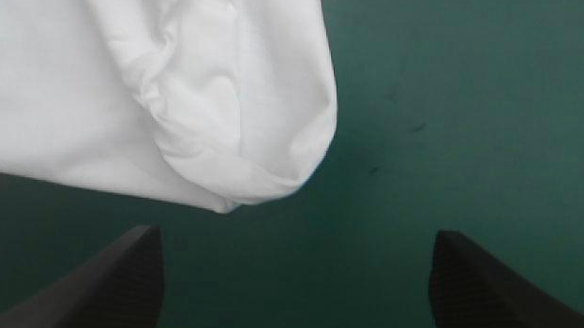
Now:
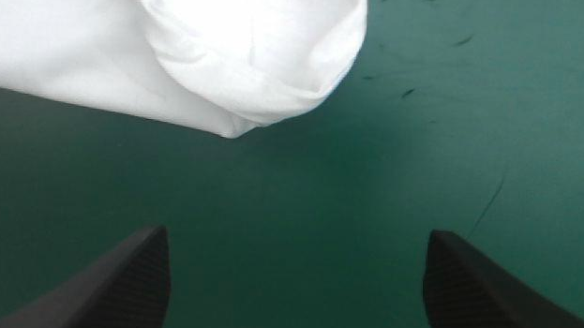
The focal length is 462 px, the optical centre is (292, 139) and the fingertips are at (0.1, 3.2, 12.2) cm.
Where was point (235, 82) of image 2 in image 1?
[228, 173]
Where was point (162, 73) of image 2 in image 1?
[165, 165]
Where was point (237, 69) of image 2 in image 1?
[229, 162]
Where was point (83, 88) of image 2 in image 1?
[94, 175]
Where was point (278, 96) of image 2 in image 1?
[264, 184]
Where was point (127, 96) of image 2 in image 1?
[132, 181]
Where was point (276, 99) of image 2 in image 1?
[262, 187]
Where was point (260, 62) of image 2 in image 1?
[248, 154]
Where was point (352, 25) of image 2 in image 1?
[325, 121]
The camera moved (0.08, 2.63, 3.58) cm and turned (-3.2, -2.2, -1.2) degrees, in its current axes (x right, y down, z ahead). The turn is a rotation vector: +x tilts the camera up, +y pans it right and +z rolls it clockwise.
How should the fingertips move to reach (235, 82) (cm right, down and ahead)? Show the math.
Same point in image 1: (228, 173)
Lens distortion: small
With the camera's turn undone = (228, 173) rotated by (3.2, 2.2, 1.2) degrees = (246, 146)
Shift in y = 146 − 82 = 64 px
Pixels from centre = 146 − 139 = 7 px
Depth = (focal length × move down − pixels from centre × move ahead) / shift = (462 × 2.63 − 7 × 3.58) / 64 = (1215.06 − 25.06) / 64 = 1190 / 64 = 18.6 cm
Right of the camera = (x − centre x) × depth / focal length = (235 − 292) × 18.6 / 462 = -2.3 cm
Down from the camera = (y − centre y) × depth / focal length = (82 − 139) × 18.6 / 462 = -2.3 cm
Offset = (right, down, depth) − fingertips = (-2.3, -2.3, 18.6) − (0.1, 3.2, 12.2) = (-2.4, -5.5, 6.4) cm
Would closing now pinch that exact spot? no
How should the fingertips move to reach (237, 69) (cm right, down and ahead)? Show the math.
Same point in image 1: (229, 162)
Lens distortion: small
With the camera's turn undone = (229, 162) rotated by (3.2, 2.2, 1.2) degrees = (247, 135)
Shift in y = 135 − 69 = 66 px
Pixels from centre = 135 − 139 = -4 px
Depth = (focal length × move down − pixels from centre × move ahead) / shift = (462 × 2.63 − (-4) × 3.58) / 66 = (1215.06 − (-14.32)) / 66 = 1229.38 / 66 = 18.6 cm
Right of the camera = (x − centre x) × depth / focal length = (237 − 292) × 18.6 / 462 = -2.2 cm
Down from the camera = (y − centre y) × depth / focal length = (69 − 139) × 18.6 / 462 = -2.8 cm
Offset = (right, down, depth) − fingertips = (-2.2, -2.8, 18.6) − (0.1, 3.2, 12.2) = (-2.3, -6.0, 6.4) cm
Would closing now pinch that exact spot? no
